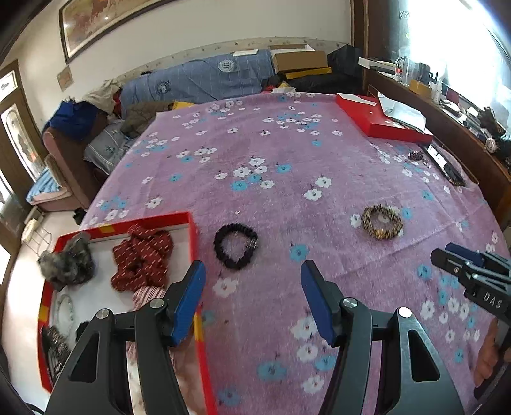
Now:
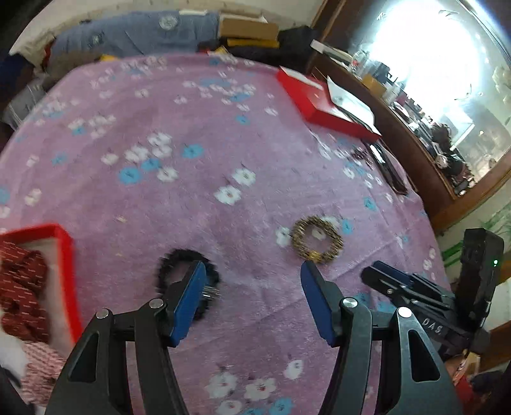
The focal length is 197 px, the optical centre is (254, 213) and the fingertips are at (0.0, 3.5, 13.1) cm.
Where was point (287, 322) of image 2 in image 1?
[361, 280]
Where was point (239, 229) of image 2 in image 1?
[323, 216]
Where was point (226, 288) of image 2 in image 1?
[315, 254]
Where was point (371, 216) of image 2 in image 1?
[429, 205]
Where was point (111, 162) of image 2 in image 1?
[223, 178]
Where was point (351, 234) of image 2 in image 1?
[411, 218]
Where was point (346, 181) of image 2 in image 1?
[405, 179]
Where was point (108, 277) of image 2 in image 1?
[229, 248]
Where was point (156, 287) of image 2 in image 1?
[265, 253]
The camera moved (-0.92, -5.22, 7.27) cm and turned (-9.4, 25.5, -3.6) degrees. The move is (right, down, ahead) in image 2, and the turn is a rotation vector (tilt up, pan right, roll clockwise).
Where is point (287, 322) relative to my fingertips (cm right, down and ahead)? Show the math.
In image 1: (361, 280)
Lens distortion: large, but it mostly cancels out here
Without the rotation = (361, 280) rotated by (9.4, -25.5, 3.6) degrees = (260, 243)
Parallax in y = 243 − 322 = -79 px
Pixels from centre = 243 − 213 = 30 px
Depth = (focal length × move down − pixels from centre × move ahead) / parallax = (197 × (-5.22) − 30 × 7.27) / (-79) = (-1028.34 − 218.1) / (-79) = -1246.44 / (-79) = 15.8 cm
Right of the camera ≈ 3.1 cm
Down from the camera ≈ 10.0 cm
From the fingertips = (right, down, depth) − fingertips = (3.1, 10.0, 15.8) − (0.0, 3.5, 13.1) = (3.1, 6.5, 2.7) cm
If I closed now, would that point be between the fingertips? no
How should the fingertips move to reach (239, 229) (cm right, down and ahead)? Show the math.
In image 1: (323, 216)
Lens distortion: small
Without the rotation = (323, 216) rotated by (9.4, -25.5, 3.6) degrees = (233, 185)
Parallax in y = 185 − 229 = -44 px
Pixels from centre = 185 − 213 = -28 px
Depth = (focal length × move down − pixels from centre × move ahead) / parallax = (197 × (-5.22) − (-28) × 7.27) / (-44) = (-1028.34 − (-203.56)) / (-44) = -824.78 / (-44) = 18.7 cm
Right of the camera = (x − centre x) × depth / focal length = (239 − 254) × 18.7 / 197 = -1.4 cm
Down from the camera = (y − centre y) × depth / focal length = (229 − 213) × 18.7 / 197 = 1.5 cm
From the fingertips = (right, down, depth) − fingertips = (-1.4, 1.5, 18.7) − (0.0, 3.5, 13.1) = (-1.4, -2.0, 5.6) cm
If I closed now, would that point be between the fingertips? no
